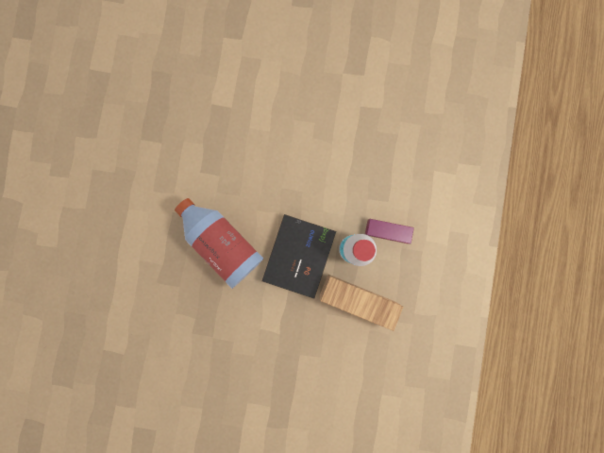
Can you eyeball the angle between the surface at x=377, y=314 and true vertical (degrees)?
About 90 degrees

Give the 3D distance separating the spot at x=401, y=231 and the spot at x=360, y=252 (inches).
About 5 inches

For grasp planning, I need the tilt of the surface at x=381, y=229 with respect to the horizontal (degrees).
About 0 degrees

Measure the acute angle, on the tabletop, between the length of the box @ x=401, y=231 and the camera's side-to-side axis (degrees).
About 12 degrees

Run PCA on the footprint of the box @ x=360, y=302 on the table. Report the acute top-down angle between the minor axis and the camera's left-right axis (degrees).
About 67 degrees

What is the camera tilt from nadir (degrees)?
About 3 degrees

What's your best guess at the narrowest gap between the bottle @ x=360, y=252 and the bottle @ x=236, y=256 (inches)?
About 5 inches

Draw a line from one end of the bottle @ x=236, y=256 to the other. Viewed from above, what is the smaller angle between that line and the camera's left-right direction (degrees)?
About 46 degrees

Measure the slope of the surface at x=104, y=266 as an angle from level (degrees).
About 0 degrees

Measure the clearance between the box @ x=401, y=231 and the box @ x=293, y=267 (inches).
About 2 inches

